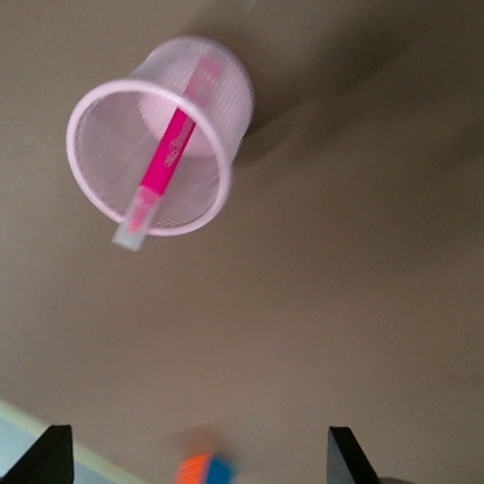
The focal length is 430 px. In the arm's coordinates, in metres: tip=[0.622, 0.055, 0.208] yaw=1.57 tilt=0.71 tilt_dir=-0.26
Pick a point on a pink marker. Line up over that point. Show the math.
Pink marker: pixel (131, 233)
Where the gripper would land: (276, 158)
Error right in the image ≈ -0.069 m
Error up in the image ≈ 0.004 m
Image right, in the arm's axes = (cos(yaw), sin(yaw)) = (cos(1.57), sin(1.57)) = (0.001, 1.000)
Image up, in the arm's axes = (-sin(yaw), cos(yaw)) = (-1.000, 0.001)
Move = error right × image right + error up × image up = -0.069 × (0.001, 1.000) + 0.004 × (-1.000, 0.001) = (-0.004, -0.069) m
Goal = tip + move = (0.622, 0.055) + (-0.004, -0.069) = (0.618, -0.014) m
Length of the move = √((-0.004)² + (-0.069)²) = 0.069 m
Lined up to begin with (within 0.02 m)? 0.069 ≥ 0.02, so no
